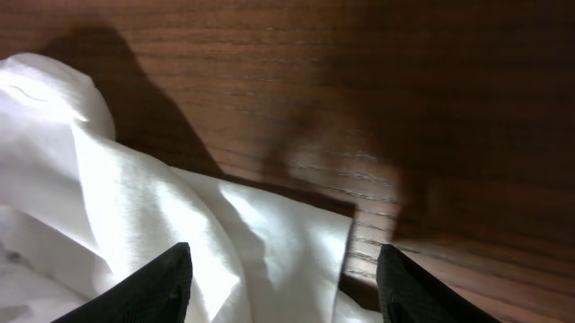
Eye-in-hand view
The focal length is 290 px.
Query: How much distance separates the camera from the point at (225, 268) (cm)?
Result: 11.1 cm.
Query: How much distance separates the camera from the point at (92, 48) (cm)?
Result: 13.8 cm.
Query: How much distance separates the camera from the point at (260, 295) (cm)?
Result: 11.8 cm.
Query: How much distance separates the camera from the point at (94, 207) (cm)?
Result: 11.5 cm.
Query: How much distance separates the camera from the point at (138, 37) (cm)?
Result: 12.6 cm.
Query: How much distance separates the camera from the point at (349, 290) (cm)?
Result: 11.5 cm.
